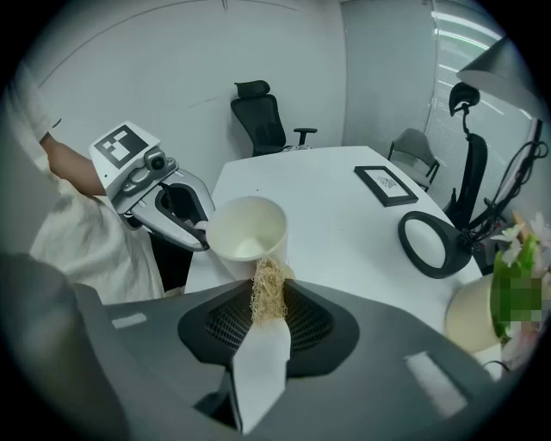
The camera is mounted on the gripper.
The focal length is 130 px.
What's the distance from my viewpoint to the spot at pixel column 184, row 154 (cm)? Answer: 104.2cm
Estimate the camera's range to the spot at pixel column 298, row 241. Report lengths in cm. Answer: 21.0cm
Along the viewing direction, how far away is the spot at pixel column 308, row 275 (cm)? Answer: 17.2cm
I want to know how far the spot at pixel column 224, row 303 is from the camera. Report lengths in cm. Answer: 6.4cm
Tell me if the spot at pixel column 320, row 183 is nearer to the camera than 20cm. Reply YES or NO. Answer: NO
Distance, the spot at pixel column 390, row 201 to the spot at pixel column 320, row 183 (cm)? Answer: 16.5cm
